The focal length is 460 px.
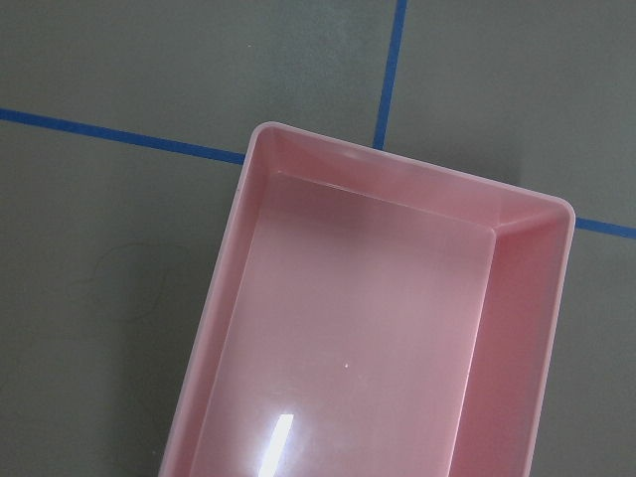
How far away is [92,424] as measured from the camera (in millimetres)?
393

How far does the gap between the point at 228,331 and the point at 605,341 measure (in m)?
0.357

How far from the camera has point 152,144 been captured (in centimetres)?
42.0

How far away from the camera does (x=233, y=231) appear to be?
12.78 inches

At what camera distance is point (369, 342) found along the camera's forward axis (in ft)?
1.370

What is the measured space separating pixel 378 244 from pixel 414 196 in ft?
0.188

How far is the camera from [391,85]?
0.444 meters

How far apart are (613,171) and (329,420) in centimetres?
36.7

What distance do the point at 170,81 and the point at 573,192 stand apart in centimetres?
40.1

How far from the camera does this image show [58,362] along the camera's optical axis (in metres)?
0.396

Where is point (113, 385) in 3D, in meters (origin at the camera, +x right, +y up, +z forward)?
(-0.178, -0.128, 0.398)

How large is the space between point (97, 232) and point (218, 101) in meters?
0.160

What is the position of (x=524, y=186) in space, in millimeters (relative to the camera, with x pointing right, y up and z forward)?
(199, 49, 446)

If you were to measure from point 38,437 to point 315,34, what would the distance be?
439 mm

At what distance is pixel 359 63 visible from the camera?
444 millimetres

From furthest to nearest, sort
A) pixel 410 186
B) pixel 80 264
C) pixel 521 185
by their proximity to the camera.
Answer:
pixel 521 185
pixel 80 264
pixel 410 186

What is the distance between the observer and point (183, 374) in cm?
40.3

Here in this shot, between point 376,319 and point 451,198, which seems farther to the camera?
point 376,319

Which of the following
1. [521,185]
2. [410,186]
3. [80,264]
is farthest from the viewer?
[521,185]

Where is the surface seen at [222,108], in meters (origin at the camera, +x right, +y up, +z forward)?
(-0.090, 0.120, 0.428)

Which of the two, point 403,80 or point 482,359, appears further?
point 403,80

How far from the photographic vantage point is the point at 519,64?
458mm

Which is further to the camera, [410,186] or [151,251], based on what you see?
[151,251]
